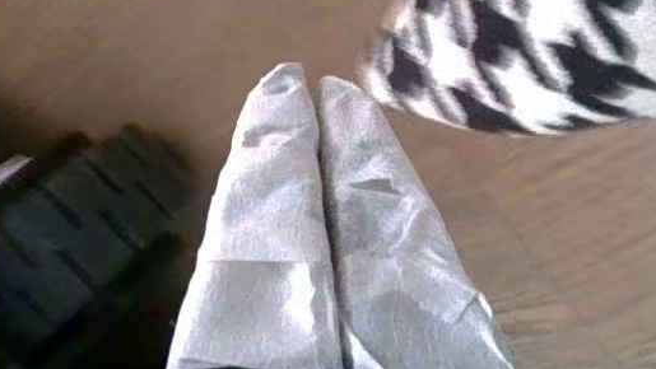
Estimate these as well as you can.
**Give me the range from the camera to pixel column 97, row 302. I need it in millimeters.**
363 mm

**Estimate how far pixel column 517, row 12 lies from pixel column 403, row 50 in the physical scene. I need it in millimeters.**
38 mm

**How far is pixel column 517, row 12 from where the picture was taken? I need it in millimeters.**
149 mm

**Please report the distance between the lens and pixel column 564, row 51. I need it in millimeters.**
144 mm

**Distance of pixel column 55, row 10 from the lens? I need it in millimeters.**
426 mm

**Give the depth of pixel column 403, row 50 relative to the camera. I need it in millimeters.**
183 mm

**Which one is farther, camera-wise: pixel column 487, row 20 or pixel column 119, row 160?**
Pixel column 119, row 160

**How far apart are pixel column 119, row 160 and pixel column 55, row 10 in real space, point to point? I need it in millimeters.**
111 mm

